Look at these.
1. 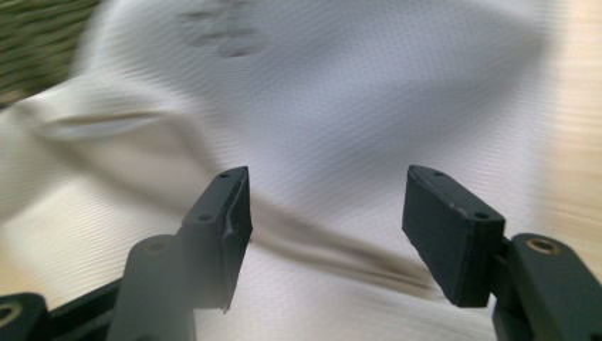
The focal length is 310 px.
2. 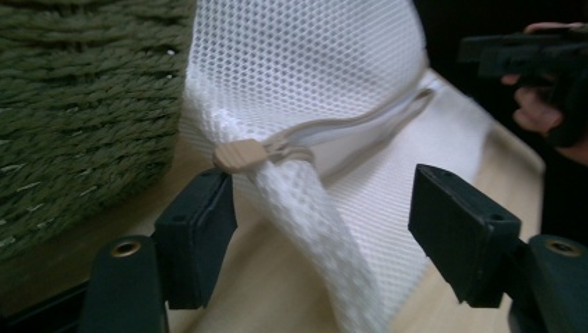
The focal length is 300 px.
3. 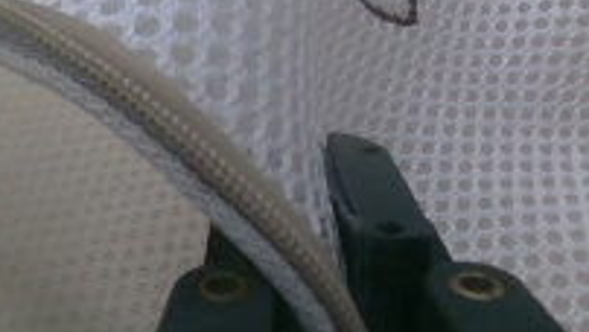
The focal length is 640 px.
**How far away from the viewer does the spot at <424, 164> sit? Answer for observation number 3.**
16.7 centimeters.

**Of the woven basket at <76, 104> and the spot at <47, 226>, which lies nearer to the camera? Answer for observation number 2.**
The woven basket at <76, 104>.

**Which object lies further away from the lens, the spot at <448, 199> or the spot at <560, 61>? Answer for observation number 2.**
The spot at <560, 61>.

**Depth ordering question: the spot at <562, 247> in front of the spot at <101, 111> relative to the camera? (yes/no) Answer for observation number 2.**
Yes.

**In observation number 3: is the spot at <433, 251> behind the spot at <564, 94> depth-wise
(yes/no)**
No.

